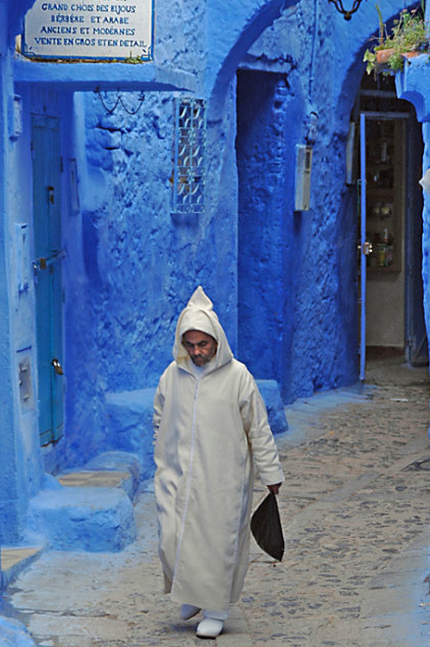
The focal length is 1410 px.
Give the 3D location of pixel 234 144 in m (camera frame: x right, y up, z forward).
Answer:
(0.17, 1.55, 12.22)

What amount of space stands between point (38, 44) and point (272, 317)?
5535 millimetres

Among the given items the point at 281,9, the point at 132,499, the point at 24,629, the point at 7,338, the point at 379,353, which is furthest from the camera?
the point at 379,353

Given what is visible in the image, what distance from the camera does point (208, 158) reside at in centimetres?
1074

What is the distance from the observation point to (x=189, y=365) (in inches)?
253

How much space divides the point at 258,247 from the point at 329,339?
5.97 feet

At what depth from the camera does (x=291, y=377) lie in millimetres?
13129

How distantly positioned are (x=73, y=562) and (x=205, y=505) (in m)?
1.37

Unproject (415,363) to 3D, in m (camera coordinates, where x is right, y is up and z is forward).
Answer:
(2.30, -0.46, 16.20)

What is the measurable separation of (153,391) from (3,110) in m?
3.04

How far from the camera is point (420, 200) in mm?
16818

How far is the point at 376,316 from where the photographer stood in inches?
665

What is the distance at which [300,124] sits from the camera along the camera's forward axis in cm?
1301

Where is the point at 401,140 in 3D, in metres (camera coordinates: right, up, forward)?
(2.20, 2.16, 16.60)

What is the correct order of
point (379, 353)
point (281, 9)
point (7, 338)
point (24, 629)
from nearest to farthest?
point (24, 629) < point (7, 338) < point (281, 9) < point (379, 353)

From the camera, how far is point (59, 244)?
8732 millimetres

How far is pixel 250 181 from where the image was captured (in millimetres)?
12818

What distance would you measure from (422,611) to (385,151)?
415 inches

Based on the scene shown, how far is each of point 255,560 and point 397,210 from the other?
967 cm

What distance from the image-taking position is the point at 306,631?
6.36 m

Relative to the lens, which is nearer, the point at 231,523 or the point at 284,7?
the point at 231,523

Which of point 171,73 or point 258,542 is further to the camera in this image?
point 171,73

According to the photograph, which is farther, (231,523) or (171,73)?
(171,73)
